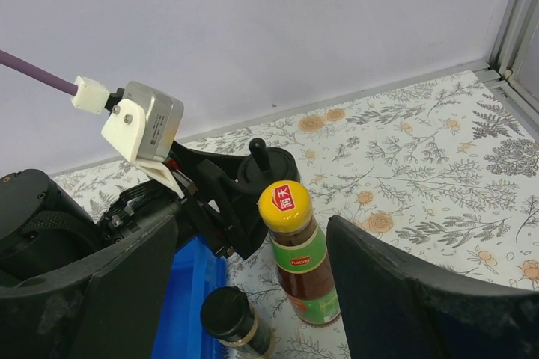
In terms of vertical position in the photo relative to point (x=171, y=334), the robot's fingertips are further up.
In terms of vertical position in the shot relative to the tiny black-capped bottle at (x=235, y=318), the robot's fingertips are further up.
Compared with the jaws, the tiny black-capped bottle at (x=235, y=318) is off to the left.
